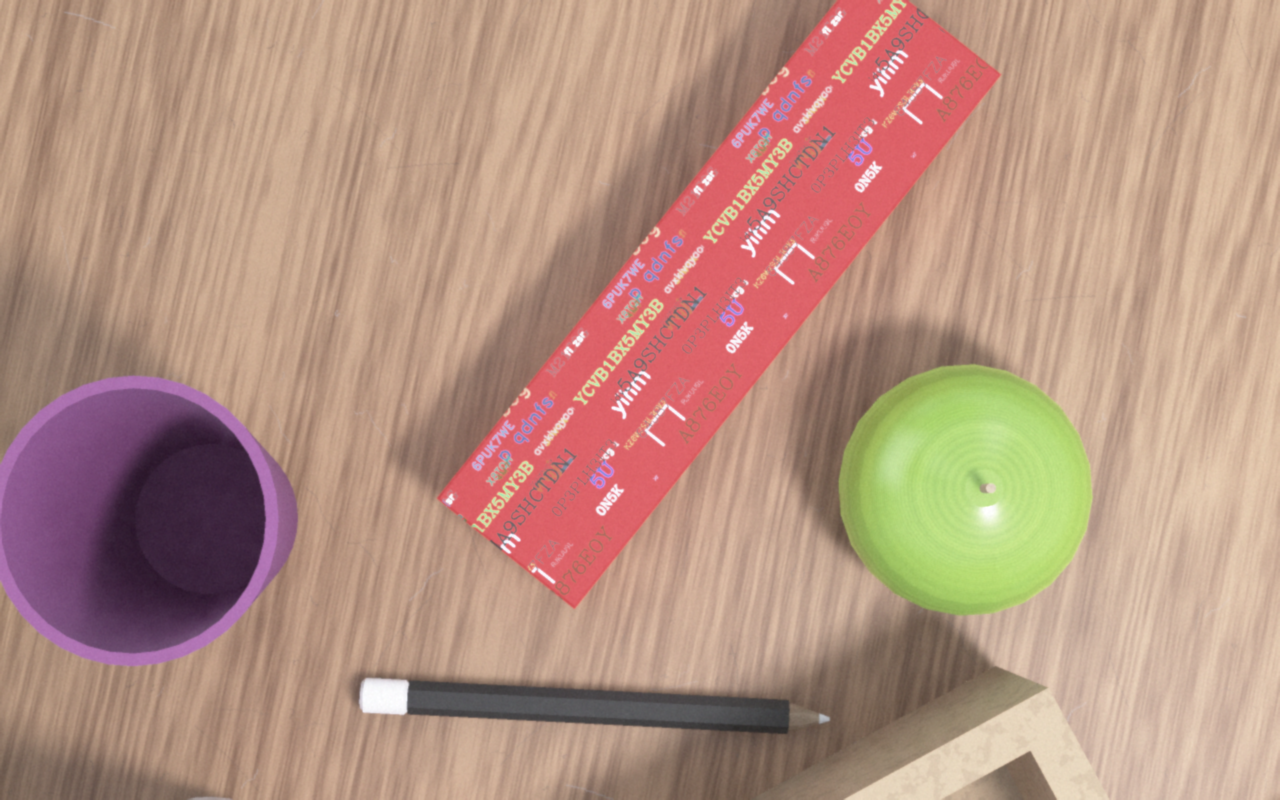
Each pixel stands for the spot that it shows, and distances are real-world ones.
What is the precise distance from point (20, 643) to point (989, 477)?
27.7cm

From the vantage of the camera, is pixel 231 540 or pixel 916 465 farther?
pixel 231 540

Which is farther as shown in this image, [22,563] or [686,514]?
[686,514]

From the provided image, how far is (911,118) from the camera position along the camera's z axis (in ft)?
1.906

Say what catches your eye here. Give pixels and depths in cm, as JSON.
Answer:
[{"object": "box", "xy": [717, 290], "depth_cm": 57.8}, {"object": "cup", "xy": [139, 520], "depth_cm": 60.4}]

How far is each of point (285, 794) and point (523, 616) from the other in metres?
0.084

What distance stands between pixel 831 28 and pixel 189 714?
0.264 meters

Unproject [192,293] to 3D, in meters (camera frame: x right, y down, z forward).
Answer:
(-0.129, -0.031, 0.611)

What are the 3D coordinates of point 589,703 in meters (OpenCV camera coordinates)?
(-0.014, 0.085, 0.597)

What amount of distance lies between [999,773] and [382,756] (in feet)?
0.576

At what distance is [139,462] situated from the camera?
0.589 m

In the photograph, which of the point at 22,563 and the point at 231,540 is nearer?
the point at 22,563

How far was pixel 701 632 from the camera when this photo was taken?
608mm

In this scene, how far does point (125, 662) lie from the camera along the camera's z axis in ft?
1.662

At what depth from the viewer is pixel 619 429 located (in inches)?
22.67

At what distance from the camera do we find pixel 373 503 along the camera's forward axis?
23.96 inches

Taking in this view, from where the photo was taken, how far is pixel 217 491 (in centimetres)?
60.4

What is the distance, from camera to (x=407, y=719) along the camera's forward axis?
60.6cm
